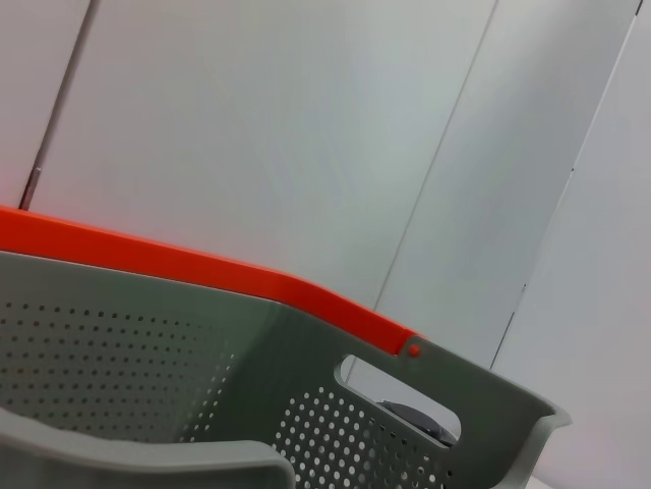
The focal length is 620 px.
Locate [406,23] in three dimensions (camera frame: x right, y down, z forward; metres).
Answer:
(0.078, -0.201, 0.559)

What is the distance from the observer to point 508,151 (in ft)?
2.542

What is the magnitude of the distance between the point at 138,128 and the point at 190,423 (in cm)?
23.0

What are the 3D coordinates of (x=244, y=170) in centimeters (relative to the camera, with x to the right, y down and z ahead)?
(-5.8, -6.1, 48.4)

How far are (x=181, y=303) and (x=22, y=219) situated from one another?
12.9cm

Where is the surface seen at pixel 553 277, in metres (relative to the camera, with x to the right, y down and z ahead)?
(0.345, 0.043, 0.918)

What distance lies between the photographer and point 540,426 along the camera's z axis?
1.054 ft

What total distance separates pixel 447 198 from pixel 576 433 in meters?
0.418

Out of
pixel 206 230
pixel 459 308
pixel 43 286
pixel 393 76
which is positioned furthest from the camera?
pixel 459 308

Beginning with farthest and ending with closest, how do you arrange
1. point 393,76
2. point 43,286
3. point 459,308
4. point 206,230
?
point 459,308 → point 393,76 → point 206,230 → point 43,286

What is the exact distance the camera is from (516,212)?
84.9cm

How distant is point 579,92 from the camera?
2.830 feet

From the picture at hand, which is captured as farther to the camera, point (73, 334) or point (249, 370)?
point (249, 370)

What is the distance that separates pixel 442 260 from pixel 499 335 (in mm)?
261

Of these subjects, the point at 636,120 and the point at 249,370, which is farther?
the point at 636,120

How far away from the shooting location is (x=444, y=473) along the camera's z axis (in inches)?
16.41

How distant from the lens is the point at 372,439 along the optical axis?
0.456m

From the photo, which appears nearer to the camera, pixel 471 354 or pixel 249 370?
pixel 249 370

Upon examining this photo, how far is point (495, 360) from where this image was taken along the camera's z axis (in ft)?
3.132

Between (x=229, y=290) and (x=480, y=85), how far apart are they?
1.248ft

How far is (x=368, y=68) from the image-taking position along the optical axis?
0.545 metres

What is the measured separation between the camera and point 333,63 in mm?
513

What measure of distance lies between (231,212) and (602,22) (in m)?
0.637
